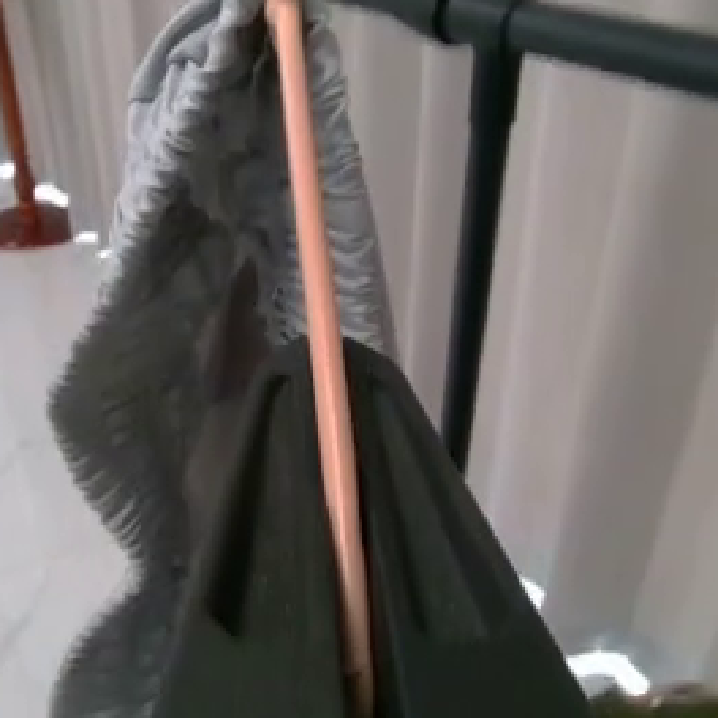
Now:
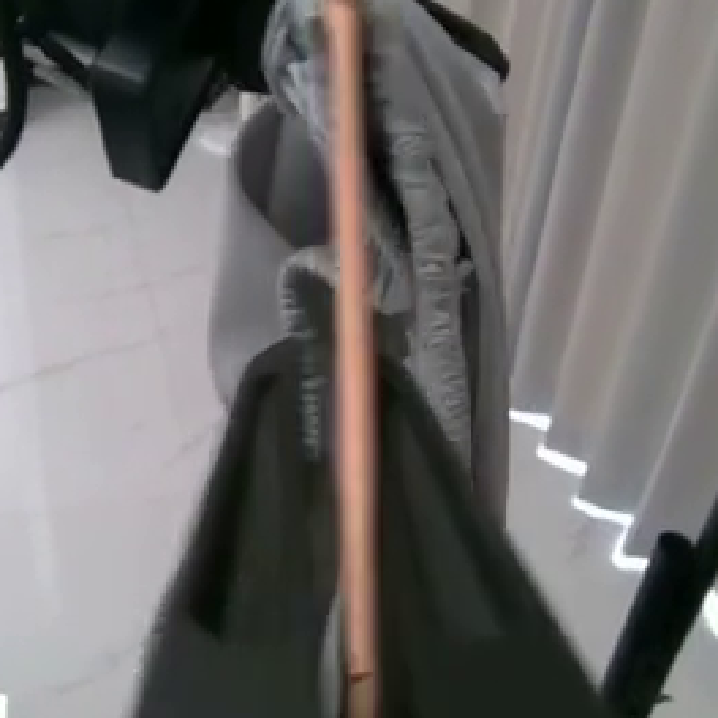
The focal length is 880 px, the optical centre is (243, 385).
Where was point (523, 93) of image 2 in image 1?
hidden
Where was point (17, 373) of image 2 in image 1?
out of view
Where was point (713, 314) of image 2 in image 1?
[422, 286]
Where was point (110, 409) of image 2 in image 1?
out of view
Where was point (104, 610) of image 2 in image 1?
out of view
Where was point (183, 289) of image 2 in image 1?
out of view
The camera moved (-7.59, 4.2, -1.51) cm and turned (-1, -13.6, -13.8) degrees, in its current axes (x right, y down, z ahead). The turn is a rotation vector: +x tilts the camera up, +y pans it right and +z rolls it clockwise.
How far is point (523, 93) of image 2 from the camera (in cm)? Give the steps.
In image 1: hidden, so can't triangulate
Depth ≈ 196.4 cm
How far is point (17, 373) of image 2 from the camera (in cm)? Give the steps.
In image 1: out of view, so can't triangulate
Depth ≈ 215.6 cm
